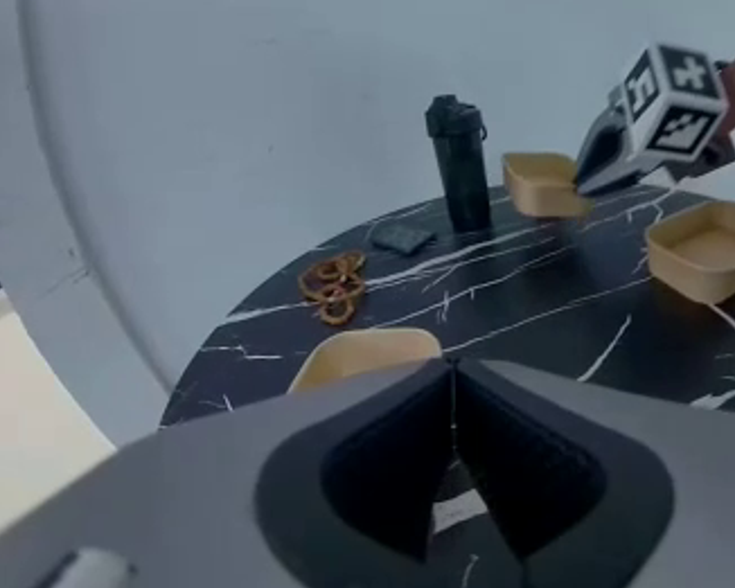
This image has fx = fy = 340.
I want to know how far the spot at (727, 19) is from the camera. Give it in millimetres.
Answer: Depth: 281 millimetres.
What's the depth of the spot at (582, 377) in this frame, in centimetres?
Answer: It's 25.4 centimetres away.
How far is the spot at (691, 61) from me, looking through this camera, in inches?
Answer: About 5.8 inches from the camera.
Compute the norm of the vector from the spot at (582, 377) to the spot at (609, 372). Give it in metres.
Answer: About 0.023 metres, straight-line.
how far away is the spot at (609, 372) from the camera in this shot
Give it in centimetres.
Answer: It's roughly 24.5 centimetres from the lens.
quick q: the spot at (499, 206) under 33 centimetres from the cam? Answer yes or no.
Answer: no
